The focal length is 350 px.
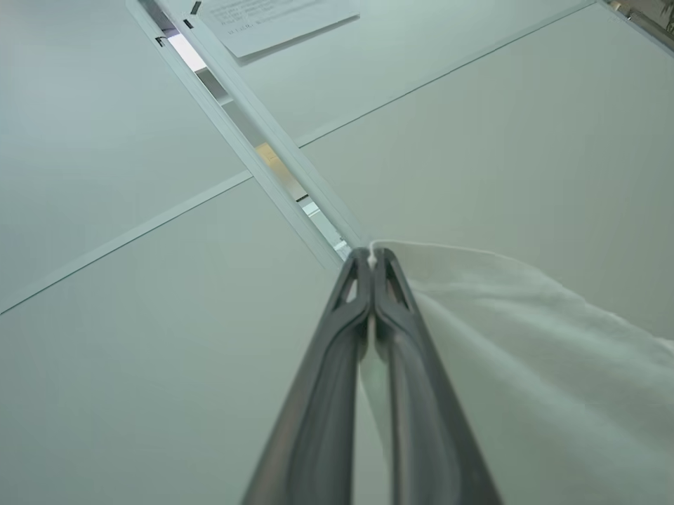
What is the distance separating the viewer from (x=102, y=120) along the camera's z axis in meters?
0.592

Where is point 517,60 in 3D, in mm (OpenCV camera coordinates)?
(363, -388, 651)

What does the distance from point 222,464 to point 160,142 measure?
1.626 ft

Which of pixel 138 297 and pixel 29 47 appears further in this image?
pixel 29 47

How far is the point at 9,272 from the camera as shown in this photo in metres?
0.497

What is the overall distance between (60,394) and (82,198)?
286 mm

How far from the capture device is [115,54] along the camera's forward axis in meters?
0.637

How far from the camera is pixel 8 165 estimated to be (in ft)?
1.829

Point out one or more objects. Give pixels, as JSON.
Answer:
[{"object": "garment", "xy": [543, 365]}]

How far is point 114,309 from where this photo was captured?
48.1cm

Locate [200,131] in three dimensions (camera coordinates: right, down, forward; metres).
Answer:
(-0.235, -0.210, 0.600)

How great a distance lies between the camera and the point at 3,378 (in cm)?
45.1

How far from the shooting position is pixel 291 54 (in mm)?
660

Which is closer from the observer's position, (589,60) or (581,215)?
(581,215)

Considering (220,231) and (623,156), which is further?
(623,156)

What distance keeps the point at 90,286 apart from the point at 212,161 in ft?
0.835

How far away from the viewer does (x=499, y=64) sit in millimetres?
647

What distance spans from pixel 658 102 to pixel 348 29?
2.130 feet
